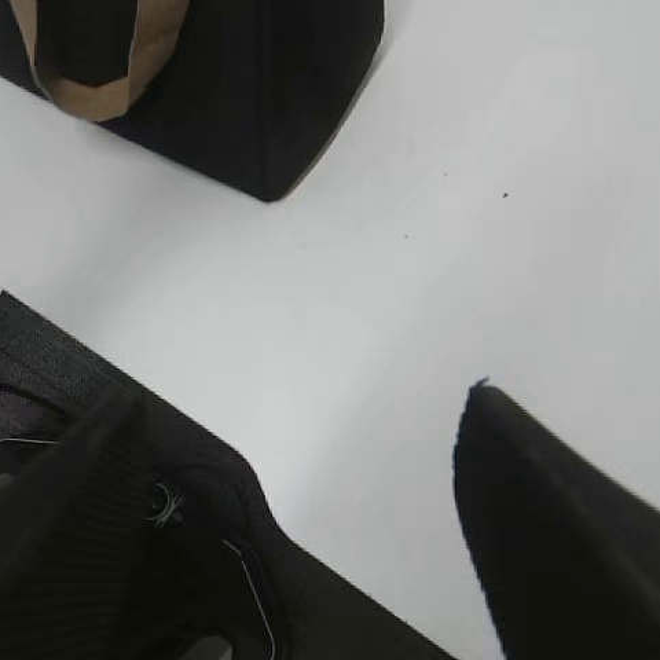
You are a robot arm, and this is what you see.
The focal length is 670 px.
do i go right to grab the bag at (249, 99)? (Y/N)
N

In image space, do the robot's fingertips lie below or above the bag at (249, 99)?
below

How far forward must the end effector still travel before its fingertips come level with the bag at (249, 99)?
294 mm

